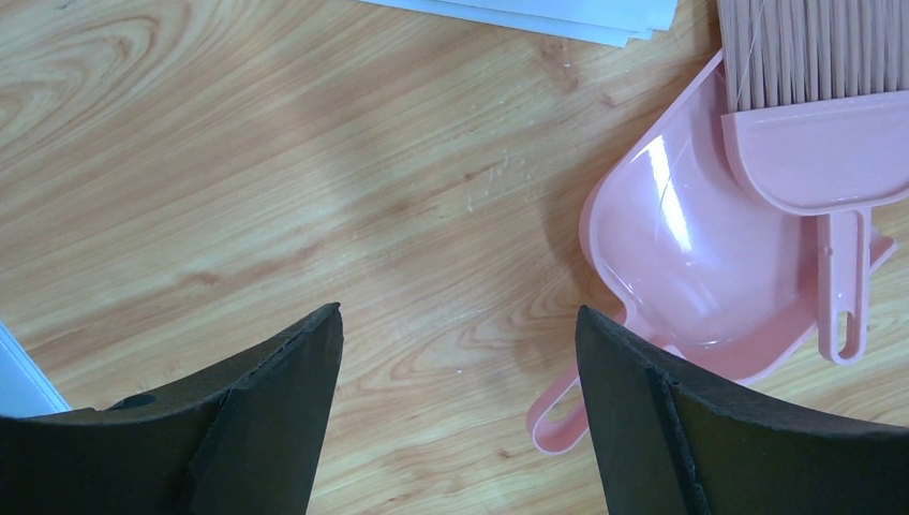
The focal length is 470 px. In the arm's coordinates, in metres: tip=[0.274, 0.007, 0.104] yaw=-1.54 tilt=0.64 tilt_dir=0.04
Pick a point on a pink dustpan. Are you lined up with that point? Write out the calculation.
Pink dustpan: at (702, 256)
Spot straight below the gripper: (460, 248)
Gap right in the picture ≈ 0.130 m
Gap up in the picture ≈ -0.004 m
Picture right, in the arm's axes = (cos(yaw), sin(yaw)) = (cos(-1.54), sin(-1.54)) = (0.031, -1.000)
Picture up, in the arm's axes = (-sin(yaw), cos(yaw)) = (1.000, 0.031)
Move = gap right × picture right + gap up × picture up = 0.130 × (0.031, -1.000) + (-0.004) × (1.000, 0.031) = (0.000, -0.130) m
New position = tip + move = (0.274, 0.007) + (0.000, -0.130) = (0.274, -0.123) m
Length of the move = √(0.000² + (-0.130)²) = 0.130 m
Lined up (within 0.02 m)? 0.130 ≥ 0.02, so no
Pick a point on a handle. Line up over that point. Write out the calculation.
Handle: at (844, 227)
Spot straight below the gripper: (460, 248)
Gap right in the picture ≈ 0.189 m
Gap up in the picture ≈ 0.016 m
Picture right, in the arm's axes = (cos(yaw), sin(yaw)) = (cos(-1.54), sin(-1.54)) = (0.031, -1.000)
Picture up, in the arm's axes = (-sin(yaw), cos(yaw)) = (1.000, 0.031)
Move = gap right × picture right + gap up × picture up = 0.189 × (0.031, -1.000) + 0.016 × (1.000, 0.031) = (0.022, -0.189) m
New position = tip + move = (0.274, 0.007) + (0.022, -0.189) = (0.296, -0.182) m
Length of the move = √(0.022² + (-0.189)²) = 0.190 m
Lined up already (within 0.02 m)? 0.190 ≥ 0.02, so no
